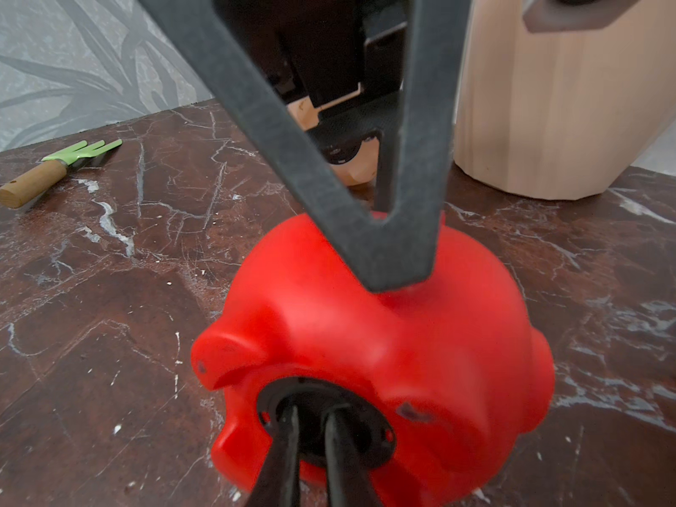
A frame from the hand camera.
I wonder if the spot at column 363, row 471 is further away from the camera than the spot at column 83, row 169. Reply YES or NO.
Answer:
NO
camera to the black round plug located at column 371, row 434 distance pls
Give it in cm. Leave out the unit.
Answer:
7.8
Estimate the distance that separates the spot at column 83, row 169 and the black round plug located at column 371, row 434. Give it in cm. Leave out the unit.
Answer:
46.0
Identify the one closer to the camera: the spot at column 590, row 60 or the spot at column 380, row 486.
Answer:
spot at column 380, row 486
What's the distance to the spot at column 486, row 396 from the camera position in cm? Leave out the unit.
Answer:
7.5
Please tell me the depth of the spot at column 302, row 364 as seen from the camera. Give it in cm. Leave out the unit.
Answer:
7.5
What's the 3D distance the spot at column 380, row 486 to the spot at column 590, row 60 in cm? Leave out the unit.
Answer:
28.9
